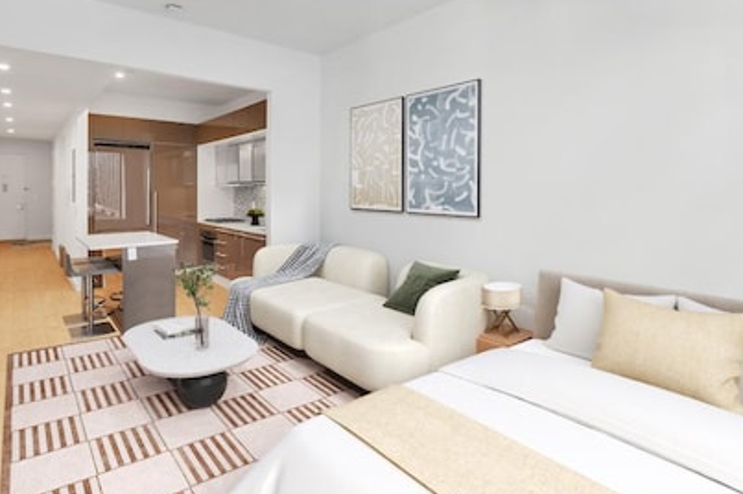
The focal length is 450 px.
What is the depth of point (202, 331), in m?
2.99
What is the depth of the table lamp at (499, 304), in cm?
286.1
